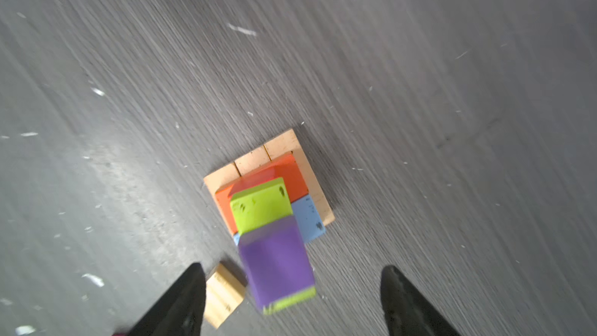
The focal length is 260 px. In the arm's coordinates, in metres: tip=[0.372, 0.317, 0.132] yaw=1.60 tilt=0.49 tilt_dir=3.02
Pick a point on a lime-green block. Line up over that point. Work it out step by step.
Lime-green block: at (259, 204)
Spot straight below the gripper: (287, 245)
Gap right in the image ≈ -0.014 m
Gap up in the image ≈ 0.015 m
Image right, in the arm's axes = (cos(yaw), sin(yaw)) = (cos(1.60), sin(1.60)) = (-0.029, 1.000)
Image up, in the arm's axes = (-sin(yaw), cos(yaw)) = (-1.000, -0.029)
Move = gap right · image right + gap up · image up = -0.014 · (-0.029, 1.000) + 0.015 · (-1.000, -0.029) = (-0.015, -0.014) m
Target = tip + move = (0.372, 0.317) + (-0.015, -0.014) = (0.357, 0.303) m
Length of the move = √((-0.015)² + (-0.014)²) = 0.021 m
Lined up before the move (within 0.02 m)? 0.021 ≥ 0.02, so no
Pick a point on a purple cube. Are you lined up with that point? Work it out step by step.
Purple cube: at (272, 250)
Spot straight below the gripper: (287, 245)
Gap right in the image ≈ -0.007 m
Gap up in the image ≈ -0.002 m
Image right, in the arm's axes = (cos(yaw), sin(yaw)) = (cos(1.60), sin(1.60)) = (-0.029, 1.000)
Image up, in the arm's axes = (-sin(yaw), cos(yaw)) = (-1.000, -0.029)
Move = gap right · image right + gap up · image up = -0.007 · (-0.029, 1.000) + (-0.002) · (-1.000, -0.029) = (0.002, -0.007) m
Target = tip + move = (0.372, 0.317) + (0.002, -0.007) = (0.374, 0.310) m
Length of the move = √(0.002² + (-0.007)²) = 0.007 m
Lined up (within 0.02 m)? 0.007 < 0.02, so yes
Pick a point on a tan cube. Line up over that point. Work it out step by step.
Tan cube: at (226, 290)
Spot straight below the gripper: (287, 245)
Gap right in the image ≈ -0.042 m
Gap up in the image ≈ -0.061 m
Image right, in the arm's axes = (cos(yaw), sin(yaw)) = (cos(1.60), sin(1.60)) = (-0.029, 1.000)
Image up, in the arm's axes = (-sin(yaw), cos(yaw)) = (-1.000, -0.029)
Move = gap right · image right + gap up · image up = -0.042 · (-0.029, 1.000) + (-0.061) · (-1.000, -0.029) = (0.062, -0.040) m
Target = tip + move = (0.372, 0.317) + (0.062, -0.040) = (0.434, 0.277) m
Length of the move = √(0.062² + (-0.040)²) = 0.074 m
Lined up before the move (within 0.02 m)? 0.074 ≥ 0.02, so no
